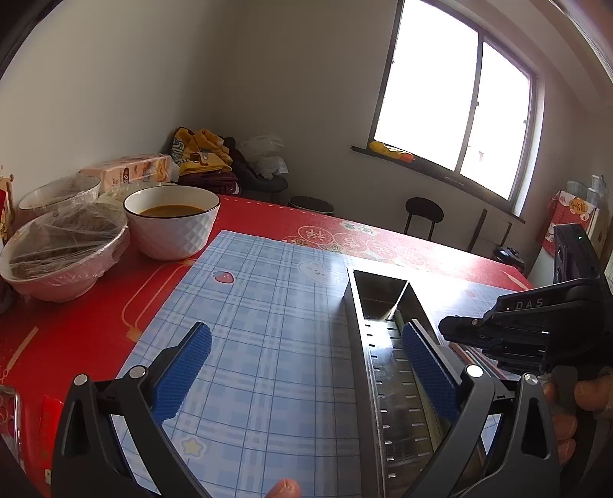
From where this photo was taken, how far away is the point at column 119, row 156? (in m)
0.477
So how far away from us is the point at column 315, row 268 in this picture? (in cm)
35.3
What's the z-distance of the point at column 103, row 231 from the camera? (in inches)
7.2
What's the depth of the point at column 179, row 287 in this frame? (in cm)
24.6
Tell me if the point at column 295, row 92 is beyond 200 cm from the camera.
No
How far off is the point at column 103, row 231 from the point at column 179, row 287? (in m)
0.113
